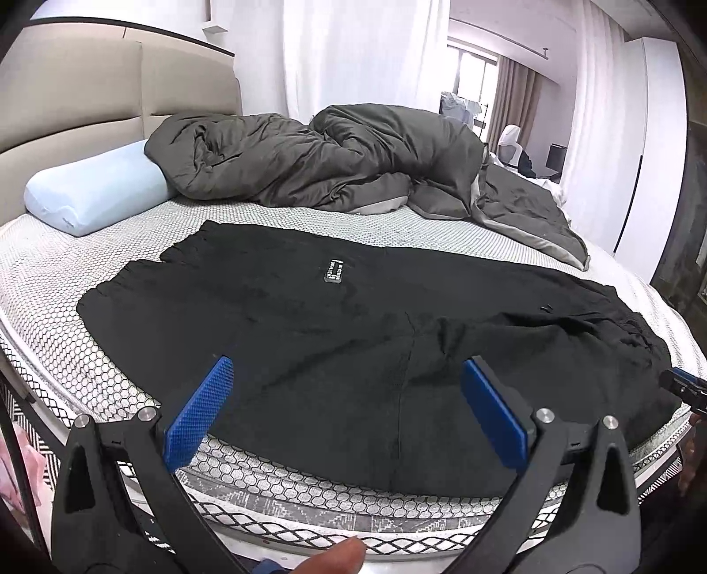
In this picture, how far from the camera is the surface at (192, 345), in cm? 22.6 centimetres.
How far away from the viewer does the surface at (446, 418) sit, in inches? 7.4 inches.
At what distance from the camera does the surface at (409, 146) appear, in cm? 84.3 centimetres.
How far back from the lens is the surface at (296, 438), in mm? 167 millimetres.
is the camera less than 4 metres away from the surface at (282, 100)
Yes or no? Yes.
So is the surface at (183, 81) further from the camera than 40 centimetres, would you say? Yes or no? Yes.
